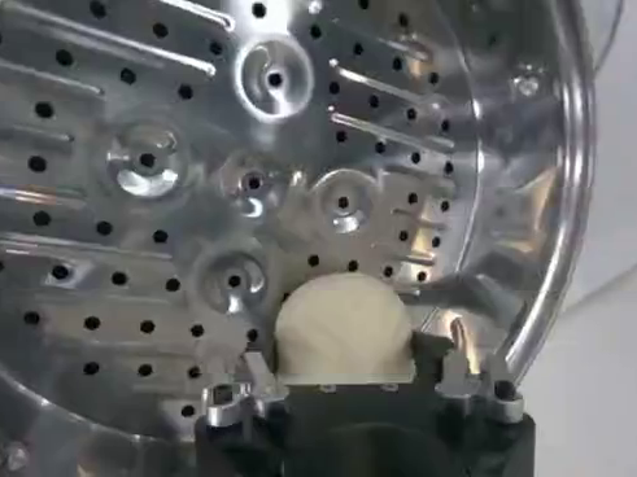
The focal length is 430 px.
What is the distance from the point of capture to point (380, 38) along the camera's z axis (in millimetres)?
227

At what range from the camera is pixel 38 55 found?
0.177 meters

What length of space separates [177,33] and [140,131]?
47 mm

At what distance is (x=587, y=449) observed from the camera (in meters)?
0.369

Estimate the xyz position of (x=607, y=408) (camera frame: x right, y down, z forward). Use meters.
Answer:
(0.277, 0.163, 0.396)

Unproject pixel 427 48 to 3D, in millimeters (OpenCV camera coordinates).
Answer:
(60, -104, 234)

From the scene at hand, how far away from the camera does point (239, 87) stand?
0.676 ft

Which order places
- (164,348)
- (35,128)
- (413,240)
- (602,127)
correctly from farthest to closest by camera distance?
1. (602,127)
2. (413,240)
3. (164,348)
4. (35,128)

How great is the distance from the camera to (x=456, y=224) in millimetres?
251

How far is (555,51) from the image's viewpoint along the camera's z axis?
0.198 metres

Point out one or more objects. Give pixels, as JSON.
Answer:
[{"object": "baozi", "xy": [343, 327]}]

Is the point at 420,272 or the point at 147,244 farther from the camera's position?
the point at 420,272

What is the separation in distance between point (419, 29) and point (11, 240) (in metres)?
0.221

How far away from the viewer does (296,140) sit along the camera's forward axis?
0.219 m

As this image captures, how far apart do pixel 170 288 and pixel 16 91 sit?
0.104m

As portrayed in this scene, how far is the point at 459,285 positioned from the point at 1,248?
0.226m

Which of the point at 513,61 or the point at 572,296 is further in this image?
the point at 572,296

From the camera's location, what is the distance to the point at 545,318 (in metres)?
0.212
